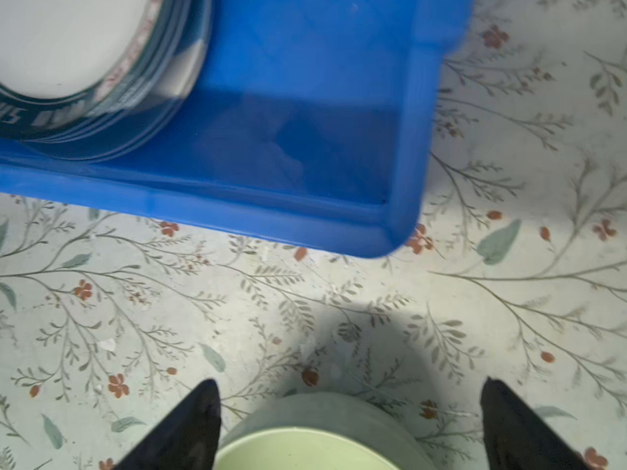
> What distance separates pixel (431, 355) from pixel (516, 298) in cm? Number only.
6.4
> How far away from the viewer does pixel (431, 355) sit in cm? Number only.
21.2
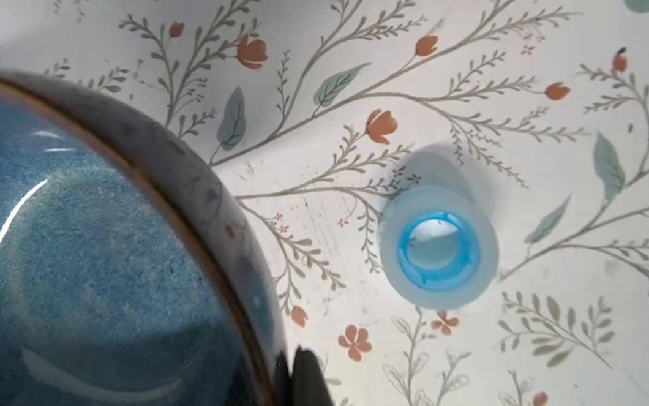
> What distance separates pixel (397, 227) from pixel (97, 34) in cm? Number only.
18.2
> How far away from the viewer does pixel (397, 227) sit in cm? Number only.
19.4
